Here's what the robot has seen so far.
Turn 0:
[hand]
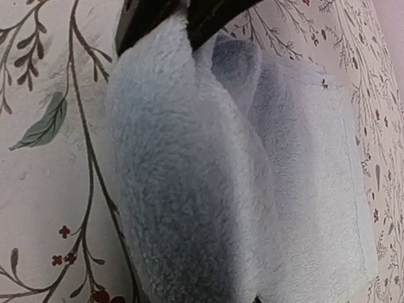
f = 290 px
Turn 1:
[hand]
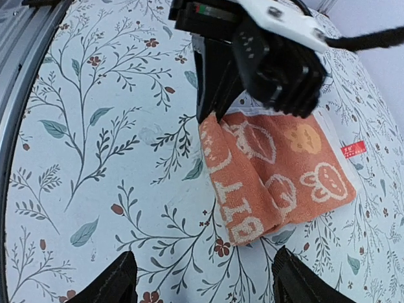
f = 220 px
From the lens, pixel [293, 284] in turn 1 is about 7 centimetres away.
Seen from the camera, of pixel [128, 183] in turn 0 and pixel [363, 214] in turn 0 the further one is pixel [363, 214] in turn 0.
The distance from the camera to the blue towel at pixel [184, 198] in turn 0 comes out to 7 centimetres.
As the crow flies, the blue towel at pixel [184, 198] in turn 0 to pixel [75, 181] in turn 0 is 5 centimetres.
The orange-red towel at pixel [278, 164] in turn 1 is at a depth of 21 centimetres.
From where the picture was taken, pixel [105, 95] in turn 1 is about 20 centimetres away.
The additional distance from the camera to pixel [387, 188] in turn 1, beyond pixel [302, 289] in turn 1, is 22 centimetres.
